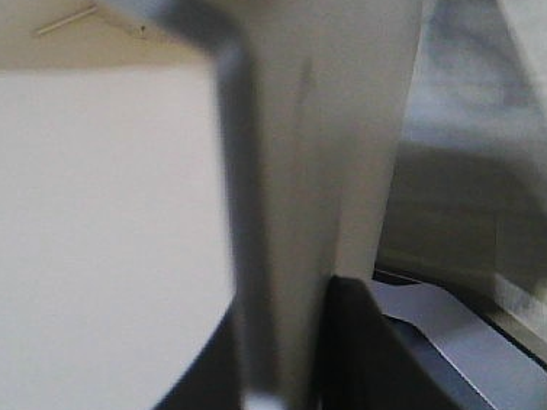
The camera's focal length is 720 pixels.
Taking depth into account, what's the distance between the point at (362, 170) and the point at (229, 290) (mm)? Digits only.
129
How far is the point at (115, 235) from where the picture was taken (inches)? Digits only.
13.0
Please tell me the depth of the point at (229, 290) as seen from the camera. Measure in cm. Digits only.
30.9
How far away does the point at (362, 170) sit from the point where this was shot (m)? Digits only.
0.196
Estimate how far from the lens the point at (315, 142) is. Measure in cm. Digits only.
11.7
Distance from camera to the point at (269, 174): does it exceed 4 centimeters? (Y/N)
Y.
